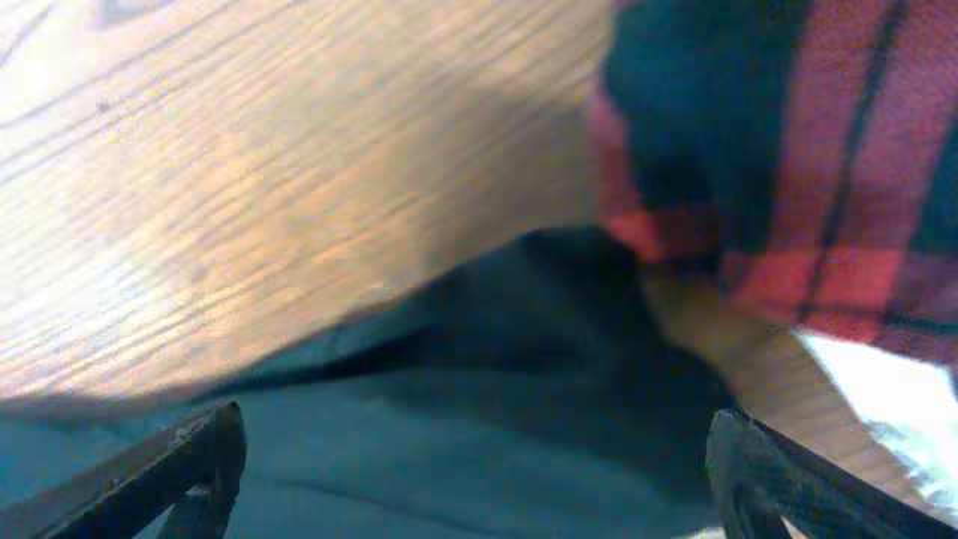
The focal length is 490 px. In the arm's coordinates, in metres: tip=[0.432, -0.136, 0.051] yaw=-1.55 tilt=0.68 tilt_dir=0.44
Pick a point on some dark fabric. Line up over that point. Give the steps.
Dark fabric: pixel (773, 110)
Spot straight below the gripper: (518, 421)
Error right in the image: about 0.058 m
Error up in the image: about 0.065 m
Image right, in the arm's axes = (cos(yaw), sin(yaw)) = (cos(-1.55), sin(-1.55)) = (0.021, -1.000)
Image up, in the arm's axes = (-sin(yaw), cos(yaw)) = (1.000, 0.021)
Move = error right * image right + error up * image up = 0.058 * (0.021, -1.000) + 0.065 * (1.000, 0.021) = (0.066, -0.057) m
Goal = tip + move = (0.432, -0.136) + (0.066, -0.057) = (0.498, -0.193) m
Distance to move = sqrt(0.066^2 + (-0.057)^2) = 0.087 m
Lined up before the move (within 0.02 m)? 0.087 >= 0.02, so no
